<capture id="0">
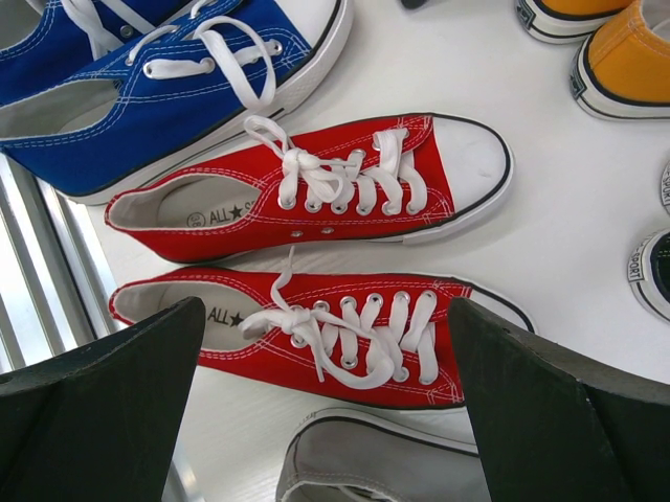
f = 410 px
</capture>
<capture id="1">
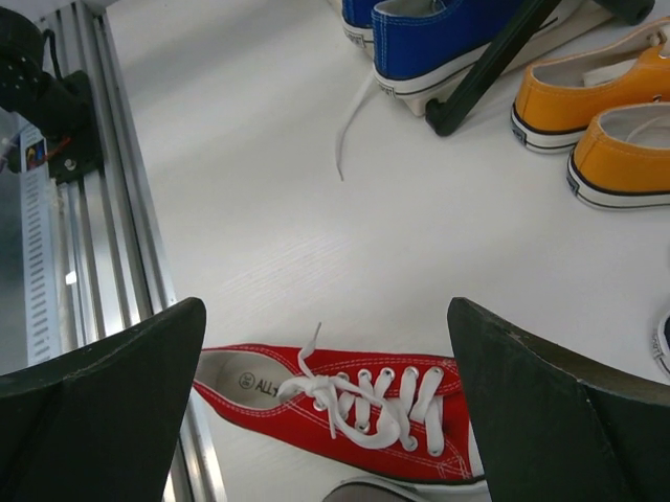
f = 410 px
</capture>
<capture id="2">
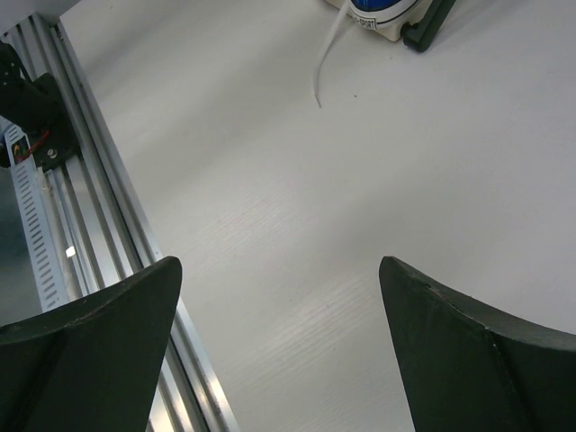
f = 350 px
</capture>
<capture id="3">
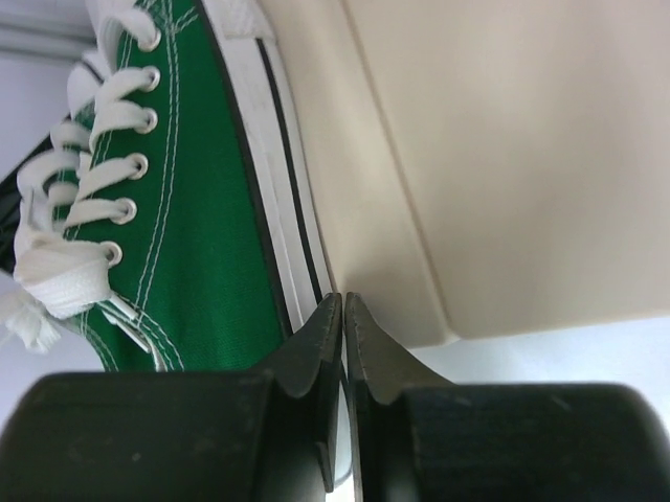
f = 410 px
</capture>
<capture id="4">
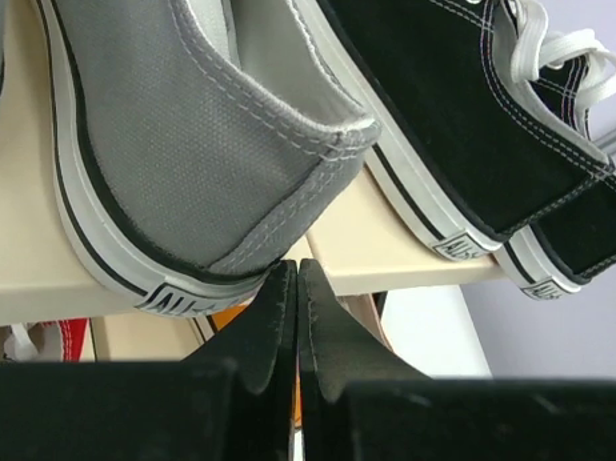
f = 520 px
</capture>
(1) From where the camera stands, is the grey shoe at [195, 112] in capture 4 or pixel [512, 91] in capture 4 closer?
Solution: the grey shoe at [195, 112] in capture 4
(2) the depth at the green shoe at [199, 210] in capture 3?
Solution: around 165 mm
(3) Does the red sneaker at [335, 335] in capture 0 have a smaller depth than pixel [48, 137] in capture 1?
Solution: yes
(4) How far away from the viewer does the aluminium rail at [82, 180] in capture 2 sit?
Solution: around 491 mm
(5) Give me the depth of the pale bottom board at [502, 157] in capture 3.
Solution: around 104 mm
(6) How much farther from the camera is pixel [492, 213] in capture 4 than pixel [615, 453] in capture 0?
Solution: 158 mm
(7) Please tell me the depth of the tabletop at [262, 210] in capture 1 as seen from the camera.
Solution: around 421 mm
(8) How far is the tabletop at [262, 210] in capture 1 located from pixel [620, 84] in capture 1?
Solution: around 323 mm
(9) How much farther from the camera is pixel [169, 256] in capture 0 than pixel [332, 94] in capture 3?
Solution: 119 mm
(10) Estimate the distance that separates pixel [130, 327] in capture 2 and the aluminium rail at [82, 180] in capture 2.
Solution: around 469 mm
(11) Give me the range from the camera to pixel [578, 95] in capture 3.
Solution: around 90 mm
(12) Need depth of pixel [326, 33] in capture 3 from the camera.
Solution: around 139 mm
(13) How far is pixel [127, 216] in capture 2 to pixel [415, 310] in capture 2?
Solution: around 421 mm
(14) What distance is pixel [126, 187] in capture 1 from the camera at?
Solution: around 492 mm
